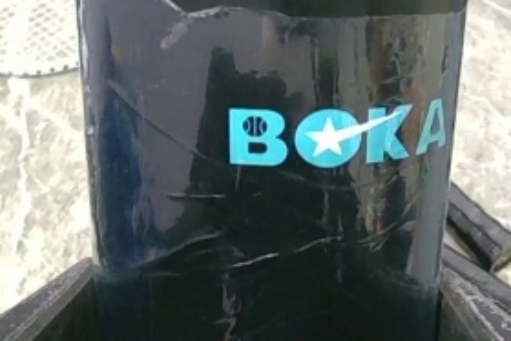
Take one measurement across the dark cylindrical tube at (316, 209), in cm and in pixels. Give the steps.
Real span ~ 5.8 cm
Edge pixels: (93, 209), (444, 209)
Apparent span = 444 - 93 = 351 px
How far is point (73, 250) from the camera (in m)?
0.469
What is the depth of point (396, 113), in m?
0.104
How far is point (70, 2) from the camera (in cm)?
62.6
